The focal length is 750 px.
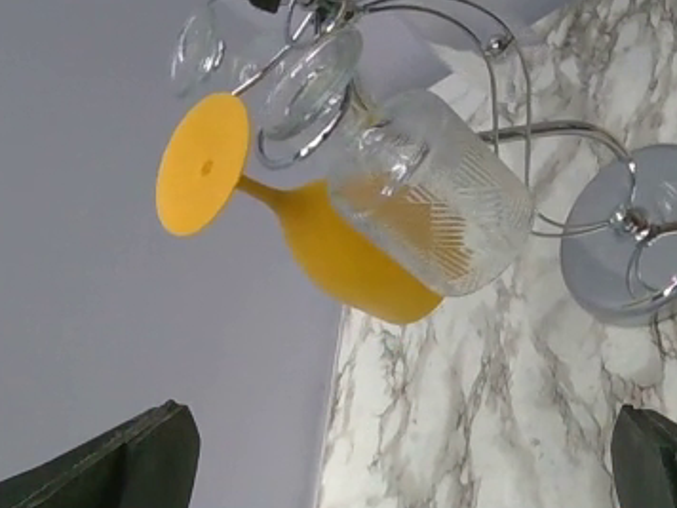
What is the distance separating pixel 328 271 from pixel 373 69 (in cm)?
58.3

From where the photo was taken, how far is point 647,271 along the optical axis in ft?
1.747

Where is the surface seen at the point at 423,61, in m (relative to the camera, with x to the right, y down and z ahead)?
(0.105, -0.231, 0.924)

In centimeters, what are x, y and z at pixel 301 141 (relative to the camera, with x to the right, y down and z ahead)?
(-1.4, -4.5, 31.5)

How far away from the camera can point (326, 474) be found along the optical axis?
0.777m

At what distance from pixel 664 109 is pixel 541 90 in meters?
0.162

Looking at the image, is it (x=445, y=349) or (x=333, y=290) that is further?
(x=445, y=349)

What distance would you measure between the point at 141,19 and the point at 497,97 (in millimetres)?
379

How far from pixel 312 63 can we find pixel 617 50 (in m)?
0.458

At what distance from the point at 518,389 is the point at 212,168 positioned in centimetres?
34.5

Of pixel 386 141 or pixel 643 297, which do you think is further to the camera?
pixel 643 297

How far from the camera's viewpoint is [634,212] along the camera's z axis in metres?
0.563

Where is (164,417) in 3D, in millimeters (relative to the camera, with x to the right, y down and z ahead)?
(-31, 30, 139)

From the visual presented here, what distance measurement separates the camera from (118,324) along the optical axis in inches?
28.32

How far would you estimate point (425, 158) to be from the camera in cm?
31.8

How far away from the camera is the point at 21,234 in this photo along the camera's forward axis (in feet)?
2.265

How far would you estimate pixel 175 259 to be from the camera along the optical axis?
0.775 m

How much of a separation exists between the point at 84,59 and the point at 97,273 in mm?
213

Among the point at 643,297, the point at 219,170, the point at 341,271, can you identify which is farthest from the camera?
the point at 643,297

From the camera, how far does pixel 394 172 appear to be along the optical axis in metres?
0.315

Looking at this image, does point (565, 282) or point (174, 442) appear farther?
point (565, 282)

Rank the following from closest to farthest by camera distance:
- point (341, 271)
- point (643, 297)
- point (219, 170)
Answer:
point (219, 170), point (341, 271), point (643, 297)

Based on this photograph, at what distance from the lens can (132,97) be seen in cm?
79.8
